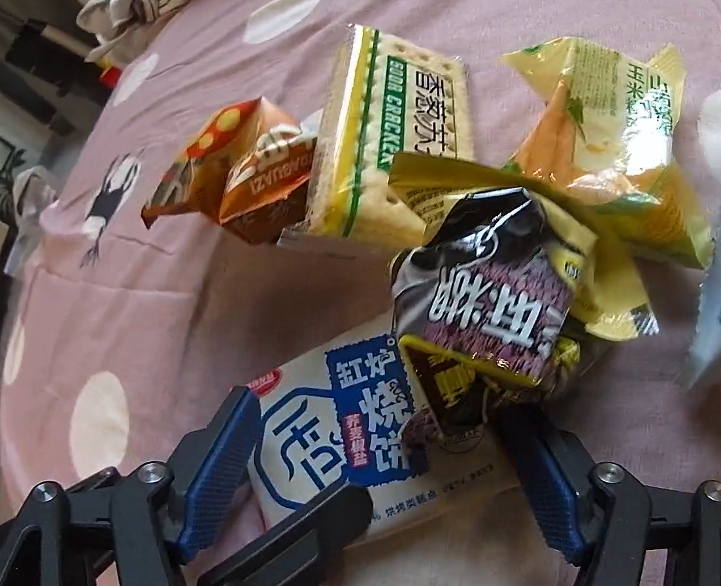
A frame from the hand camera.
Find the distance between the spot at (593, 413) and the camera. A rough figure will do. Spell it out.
Ten centimetres.

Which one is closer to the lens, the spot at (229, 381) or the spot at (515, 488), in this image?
The spot at (515, 488).

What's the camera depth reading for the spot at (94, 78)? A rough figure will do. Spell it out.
Ninety-three centimetres.

